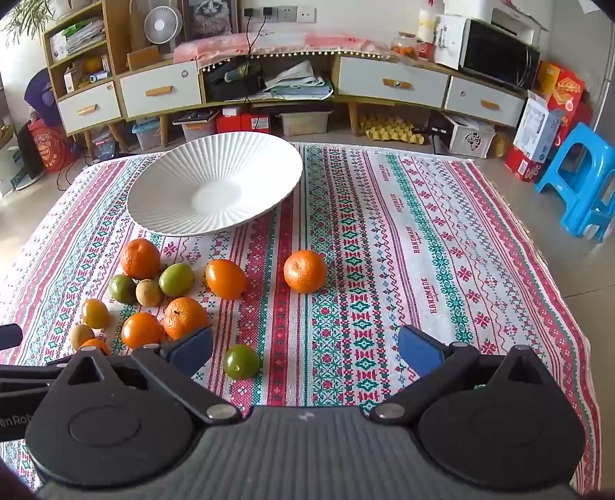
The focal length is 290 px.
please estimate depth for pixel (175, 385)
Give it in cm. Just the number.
6.3

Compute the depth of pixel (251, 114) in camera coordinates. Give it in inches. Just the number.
41.7

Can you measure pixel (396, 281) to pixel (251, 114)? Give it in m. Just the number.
1.059

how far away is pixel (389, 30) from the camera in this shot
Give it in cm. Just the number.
95.2

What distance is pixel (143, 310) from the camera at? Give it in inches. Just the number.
9.2

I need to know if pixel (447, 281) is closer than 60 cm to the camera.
yes

